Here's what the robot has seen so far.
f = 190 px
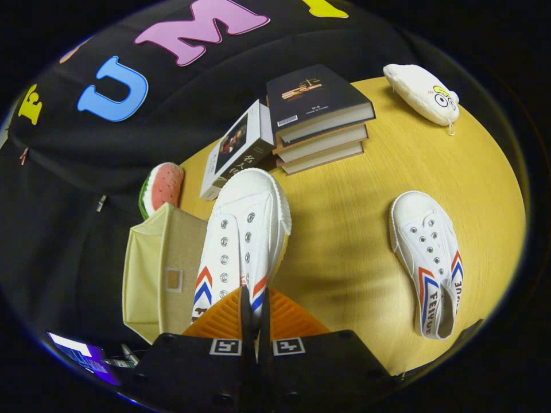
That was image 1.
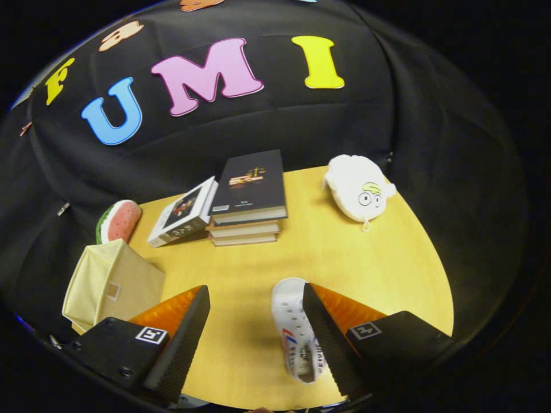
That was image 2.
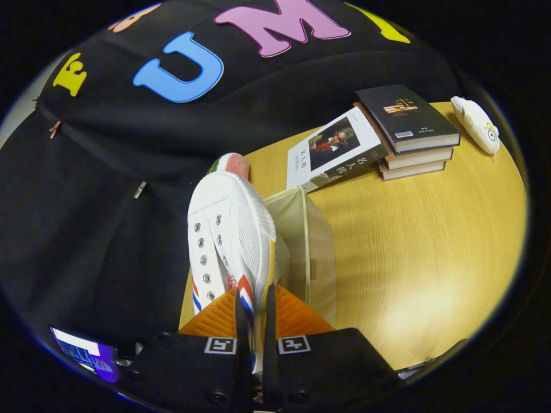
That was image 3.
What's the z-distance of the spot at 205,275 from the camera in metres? About 0.139 m.
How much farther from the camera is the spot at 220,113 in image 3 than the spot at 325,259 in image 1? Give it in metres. 0.360 m.
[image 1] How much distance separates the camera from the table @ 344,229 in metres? About 0.285 m.
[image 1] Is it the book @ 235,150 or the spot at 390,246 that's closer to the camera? The spot at 390,246.
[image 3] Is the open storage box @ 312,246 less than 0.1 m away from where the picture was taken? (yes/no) No.
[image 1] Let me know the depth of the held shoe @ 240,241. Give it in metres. About 0.162 m.
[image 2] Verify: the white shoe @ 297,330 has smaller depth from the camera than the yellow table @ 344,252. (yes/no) Yes.
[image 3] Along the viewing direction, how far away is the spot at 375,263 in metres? About 0.310 m.
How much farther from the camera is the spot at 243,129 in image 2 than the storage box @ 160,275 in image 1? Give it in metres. 0.467 m.
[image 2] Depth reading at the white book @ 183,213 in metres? About 0.447 m.
